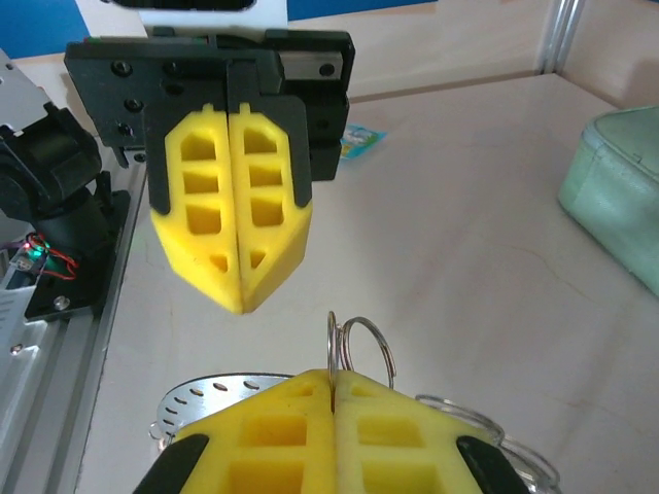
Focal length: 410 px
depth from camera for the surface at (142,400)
Estimated at 12.3 in.
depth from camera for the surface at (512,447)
Estimated at 10.5 in.
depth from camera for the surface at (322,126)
Estimated at 7.1 in.
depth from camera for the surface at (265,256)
Estimated at 4.9 in.
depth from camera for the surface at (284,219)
Estimated at 5.1 in.
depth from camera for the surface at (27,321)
Estimated at 14.7 in.
